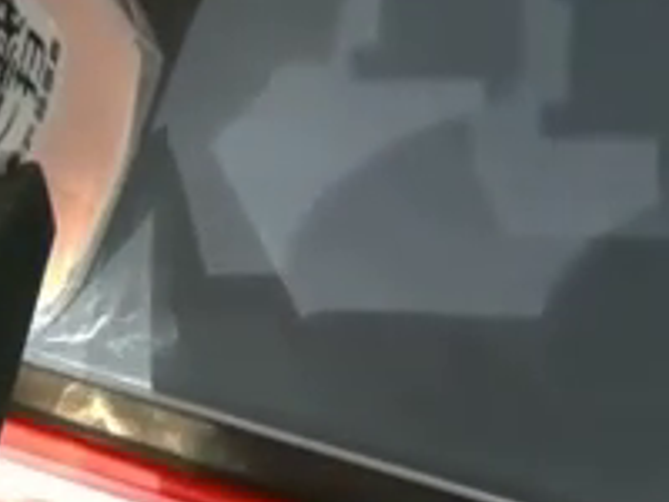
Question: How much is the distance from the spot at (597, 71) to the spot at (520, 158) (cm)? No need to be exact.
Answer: 2 cm

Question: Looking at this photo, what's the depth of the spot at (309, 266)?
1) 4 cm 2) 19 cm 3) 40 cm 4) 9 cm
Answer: 2

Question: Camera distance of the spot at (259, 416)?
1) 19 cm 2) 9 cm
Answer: 1

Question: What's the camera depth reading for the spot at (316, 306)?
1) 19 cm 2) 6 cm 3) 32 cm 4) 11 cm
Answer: 1

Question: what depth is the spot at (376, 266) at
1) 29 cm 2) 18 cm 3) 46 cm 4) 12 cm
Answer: 2

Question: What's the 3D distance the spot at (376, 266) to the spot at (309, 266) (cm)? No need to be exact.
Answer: 1 cm

